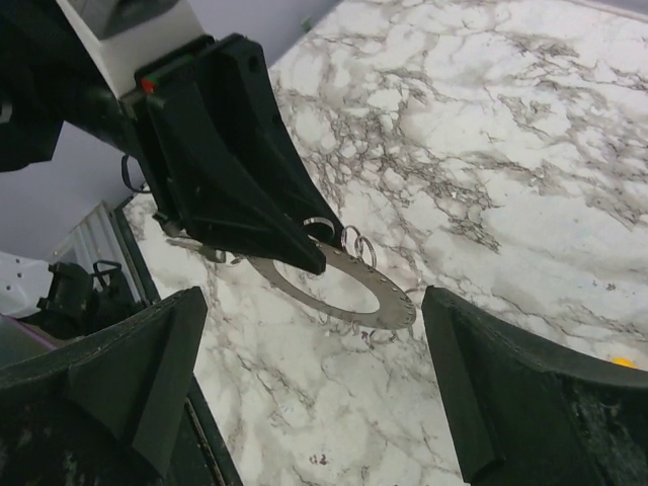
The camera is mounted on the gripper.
1. Does point (x=575, y=359) fall at a range of less than 40 millimetres from the camera? Return a boolean.
False
2. Need to know if point (x=544, y=157) is further from the camera than point (x=50, y=149). Return a boolean.
True
3. Tell me if point (x=141, y=414) is nearer to the camera than 240 millimetres. Return a boolean.
True
4. Point (x=464, y=137) is how far from the camera?
About 502 millimetres
5. Say the depth of point (x=272, y=356).
About 484 millimetres
6. How far into the scene is point (x=297, y=35), counting from the camera?
About 797 millimetres
